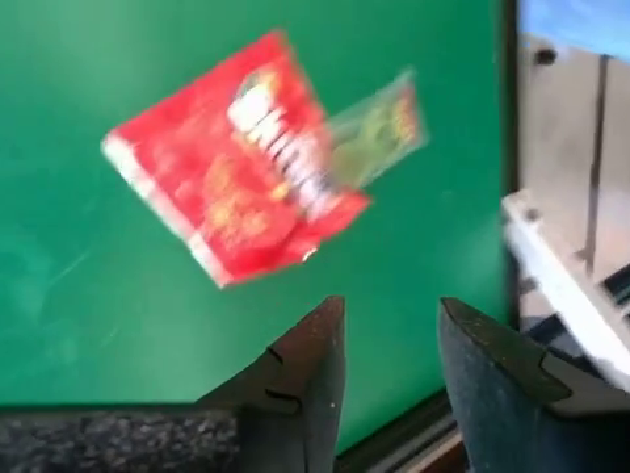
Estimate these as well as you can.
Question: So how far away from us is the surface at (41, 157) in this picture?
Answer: Approximately 5.5 in.

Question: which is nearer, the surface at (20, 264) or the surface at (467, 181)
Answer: The surface at (20, 264).

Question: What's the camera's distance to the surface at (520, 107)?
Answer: Its depth is about 9.5 in.

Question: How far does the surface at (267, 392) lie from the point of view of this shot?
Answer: 2.4 in.

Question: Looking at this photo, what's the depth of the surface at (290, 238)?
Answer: About 6.9 in from the camera.

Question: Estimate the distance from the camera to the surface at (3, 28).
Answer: The camera is 5.1 in from the surface at (3, 28).

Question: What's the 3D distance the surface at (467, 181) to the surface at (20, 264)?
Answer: I'd say 8.1 in.

